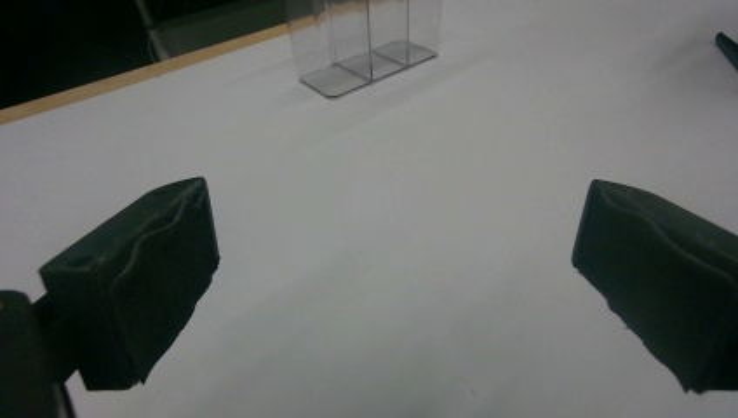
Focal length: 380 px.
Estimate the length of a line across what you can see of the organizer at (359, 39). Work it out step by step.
Actual span ≈ 13.4 cm
Edges: (293, 48), (437, 48)
Span in pixels = 437 - 293 = 144 px
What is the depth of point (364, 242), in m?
0.196
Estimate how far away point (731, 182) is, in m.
0.211
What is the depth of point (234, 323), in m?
0.167
